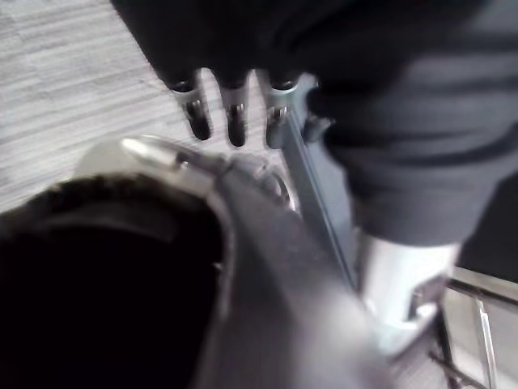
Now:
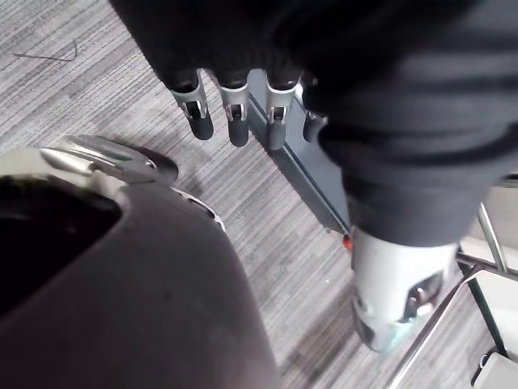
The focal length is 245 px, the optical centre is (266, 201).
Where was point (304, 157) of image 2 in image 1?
[336, 225]
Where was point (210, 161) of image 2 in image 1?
hidden
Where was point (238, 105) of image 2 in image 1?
on the gripper
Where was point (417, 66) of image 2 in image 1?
on the gripper
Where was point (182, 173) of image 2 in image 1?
hidden
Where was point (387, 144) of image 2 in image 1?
on the gripper
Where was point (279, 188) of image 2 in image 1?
hidden
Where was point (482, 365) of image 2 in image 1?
out of view
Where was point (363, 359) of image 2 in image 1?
out of view
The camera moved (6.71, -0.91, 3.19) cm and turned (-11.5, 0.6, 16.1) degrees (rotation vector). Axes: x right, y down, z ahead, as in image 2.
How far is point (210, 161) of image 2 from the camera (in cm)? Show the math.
Match in image 1: hidden, so can't triangulate
Estimated depth ≈ 57.2 cm
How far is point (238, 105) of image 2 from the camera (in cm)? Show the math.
Match in image 1: it moves with the camera, so can't triangulate
Estimated depth ≈ 15.1 cm
